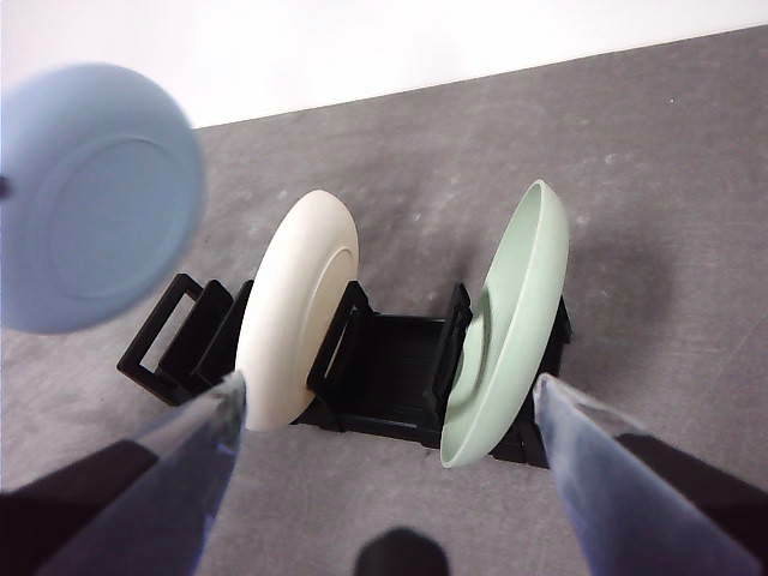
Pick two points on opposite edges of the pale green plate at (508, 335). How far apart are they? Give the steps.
Physical size ≈ 16.2 cm
Opposite edges: (465, 463), (554, 194)
Apparent size = sqrt((554 - 465)^2 + (463 - 194)^2) = 283 px
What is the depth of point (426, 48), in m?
0.74
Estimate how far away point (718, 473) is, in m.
0.09
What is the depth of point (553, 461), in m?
0.12
